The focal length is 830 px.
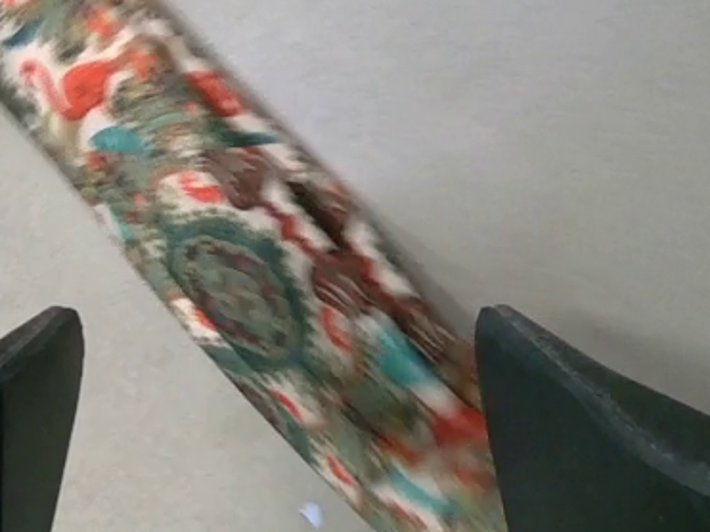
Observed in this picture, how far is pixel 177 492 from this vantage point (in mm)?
218

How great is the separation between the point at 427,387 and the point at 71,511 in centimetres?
12.0

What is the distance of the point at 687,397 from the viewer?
0.165 metres

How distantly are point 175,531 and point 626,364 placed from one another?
0.411 feet

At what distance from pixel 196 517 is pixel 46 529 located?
9.4 centimetres

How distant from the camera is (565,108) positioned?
160 mm

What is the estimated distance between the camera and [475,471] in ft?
0.583

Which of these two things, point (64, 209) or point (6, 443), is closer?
point (6, 443)

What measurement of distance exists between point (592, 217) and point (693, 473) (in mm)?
90

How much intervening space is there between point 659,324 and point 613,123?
39 mm

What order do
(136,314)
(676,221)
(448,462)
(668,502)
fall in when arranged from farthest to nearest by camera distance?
(136,314), (448,462), (676,221), (668,502)

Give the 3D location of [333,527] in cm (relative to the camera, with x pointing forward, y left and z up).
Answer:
(20.2, 0.5, -6.3)

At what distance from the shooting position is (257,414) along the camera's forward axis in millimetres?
203

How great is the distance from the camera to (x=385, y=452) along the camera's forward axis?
185mm

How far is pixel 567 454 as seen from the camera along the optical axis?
0.345 ft

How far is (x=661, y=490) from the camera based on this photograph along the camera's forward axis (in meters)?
0.081

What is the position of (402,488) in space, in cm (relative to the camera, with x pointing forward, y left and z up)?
(18.6, -1.0, -4.9)

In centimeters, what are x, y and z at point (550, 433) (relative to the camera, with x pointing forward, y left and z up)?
(11.2, -2.5, -2.2)

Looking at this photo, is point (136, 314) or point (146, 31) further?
point (136, 314)

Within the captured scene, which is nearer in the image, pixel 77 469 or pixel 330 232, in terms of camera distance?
pixel 330 232

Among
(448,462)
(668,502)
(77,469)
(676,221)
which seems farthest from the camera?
(77,469)

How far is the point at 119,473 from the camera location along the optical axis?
0.734 feet
